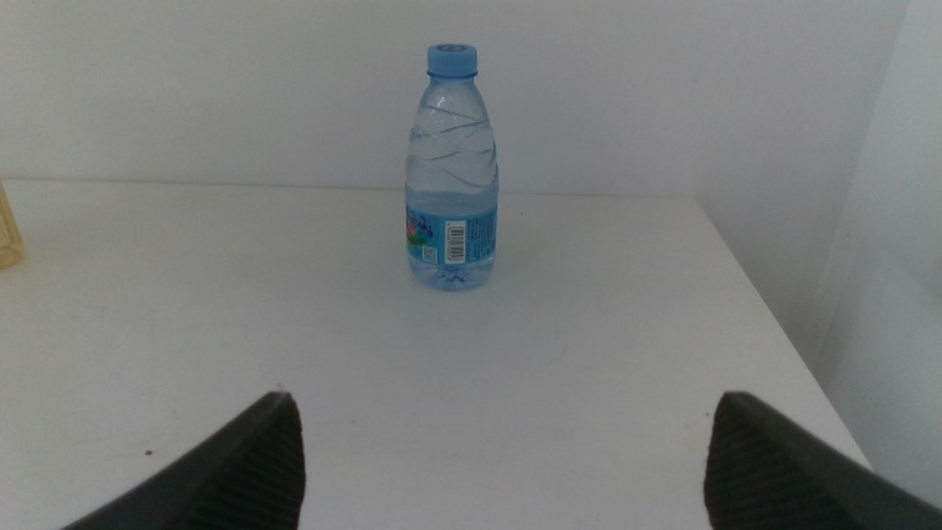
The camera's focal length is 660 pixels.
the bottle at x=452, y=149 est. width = 62 millimeters
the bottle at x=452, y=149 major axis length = 165 millimeters
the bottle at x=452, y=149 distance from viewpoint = 436 millimeters
